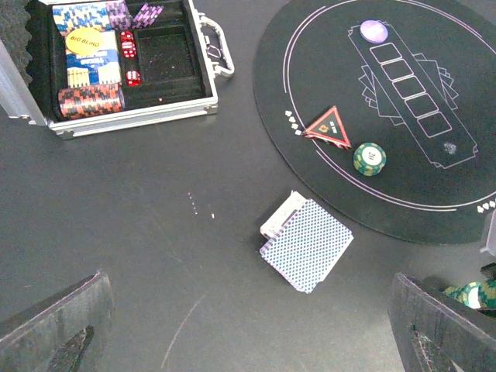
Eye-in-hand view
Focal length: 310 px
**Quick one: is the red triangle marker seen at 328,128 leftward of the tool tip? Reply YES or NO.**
NO

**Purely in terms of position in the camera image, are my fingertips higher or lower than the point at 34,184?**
lower

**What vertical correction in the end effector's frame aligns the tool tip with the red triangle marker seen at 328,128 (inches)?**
down by 1.4in

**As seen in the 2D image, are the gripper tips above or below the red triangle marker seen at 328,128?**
below

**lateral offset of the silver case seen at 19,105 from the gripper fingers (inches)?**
left by 9.6in

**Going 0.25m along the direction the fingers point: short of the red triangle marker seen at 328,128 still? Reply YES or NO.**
YES

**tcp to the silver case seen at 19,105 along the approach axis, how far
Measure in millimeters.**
247mm

